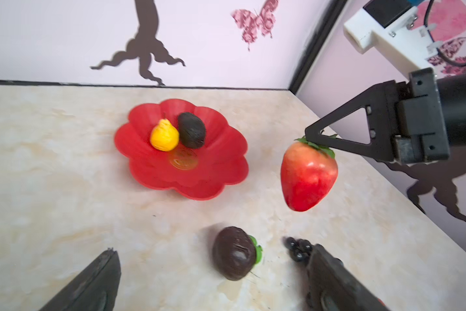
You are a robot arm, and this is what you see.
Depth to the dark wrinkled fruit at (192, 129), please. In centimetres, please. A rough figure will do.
roughly 44 cm
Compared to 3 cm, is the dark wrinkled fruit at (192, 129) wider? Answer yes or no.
yes
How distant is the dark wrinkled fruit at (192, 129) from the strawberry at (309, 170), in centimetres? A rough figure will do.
roughly 26 cm
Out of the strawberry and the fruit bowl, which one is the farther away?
the fruit bowl
